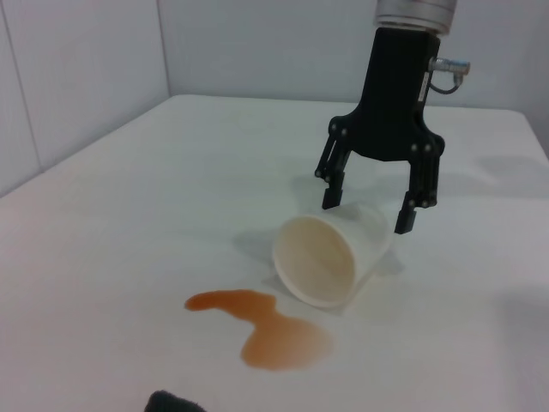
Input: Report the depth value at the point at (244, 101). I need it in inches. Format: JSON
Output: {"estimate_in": 35.9}
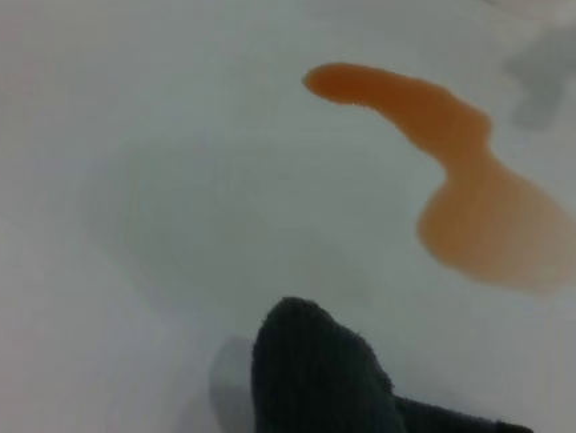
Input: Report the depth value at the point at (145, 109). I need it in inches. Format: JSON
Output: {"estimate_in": 10.7}
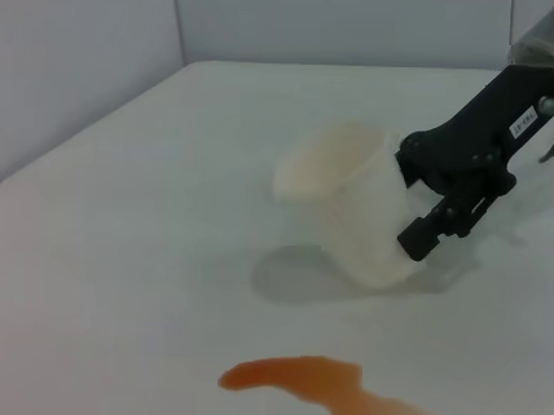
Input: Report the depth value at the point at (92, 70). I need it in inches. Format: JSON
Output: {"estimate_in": 30.7}
